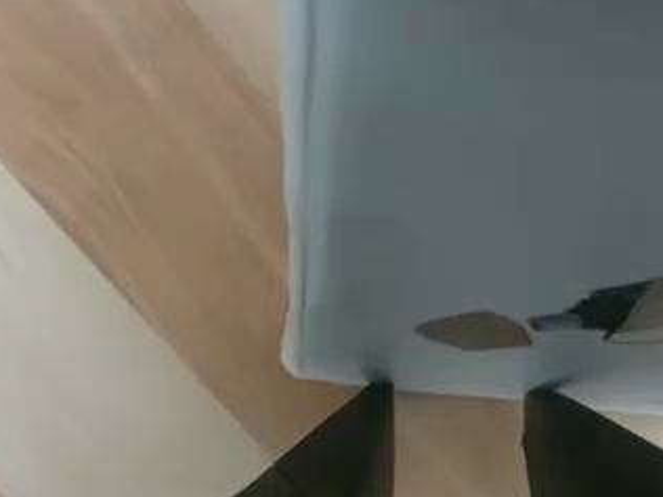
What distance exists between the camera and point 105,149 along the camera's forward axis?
0.113 m

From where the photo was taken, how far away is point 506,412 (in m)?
0.111

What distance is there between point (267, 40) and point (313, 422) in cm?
6.2

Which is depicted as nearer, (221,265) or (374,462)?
(374,462)

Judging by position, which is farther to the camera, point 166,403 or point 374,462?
point 166,403

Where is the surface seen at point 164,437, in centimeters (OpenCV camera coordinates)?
(-2.7, 3.0, 11.1)

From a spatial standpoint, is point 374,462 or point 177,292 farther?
point 177,292

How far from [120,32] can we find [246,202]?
0.109 feet

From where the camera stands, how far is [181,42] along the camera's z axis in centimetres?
11.4

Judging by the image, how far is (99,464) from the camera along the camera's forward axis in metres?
0.110

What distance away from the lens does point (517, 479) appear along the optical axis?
0.364 ft

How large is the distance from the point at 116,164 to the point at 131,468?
4.9 centimetres

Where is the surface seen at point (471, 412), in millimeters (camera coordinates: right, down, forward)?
(23, 27, 111)

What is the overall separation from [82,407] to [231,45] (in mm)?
63

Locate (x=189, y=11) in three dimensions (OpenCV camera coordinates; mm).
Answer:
(-22, -38, 114)

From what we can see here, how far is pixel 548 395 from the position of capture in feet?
0.316

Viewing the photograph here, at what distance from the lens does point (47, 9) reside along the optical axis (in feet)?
0.373

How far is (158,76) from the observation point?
0.372 ft

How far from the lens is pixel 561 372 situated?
0.309 feet

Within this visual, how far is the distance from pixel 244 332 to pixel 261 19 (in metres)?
0.051

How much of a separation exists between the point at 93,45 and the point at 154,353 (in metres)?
0.050
